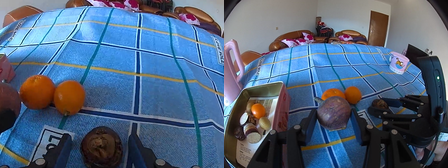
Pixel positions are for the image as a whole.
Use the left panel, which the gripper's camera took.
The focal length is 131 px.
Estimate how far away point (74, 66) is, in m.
0.20
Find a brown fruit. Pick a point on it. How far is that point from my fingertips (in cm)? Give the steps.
Where the fingertips would meet: at (99, 138), depth ≈ 12.9 cm
Brown fruit: at (102, 148), depth ≈ 9.9 cm
Forward = object depth − fingertip depth = 9.9 − 12.9 = -3.0 cm
Right of the fingertips ≈ 0.1 cm
Down from the fingertips ≈ 0.0 cm
Straight-line distance = √(forward² + right² + down²) = √((-3.0)² + 0.1² + 0.0²) = 3.0 cm
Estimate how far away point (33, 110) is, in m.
0.15
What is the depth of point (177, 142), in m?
0.12
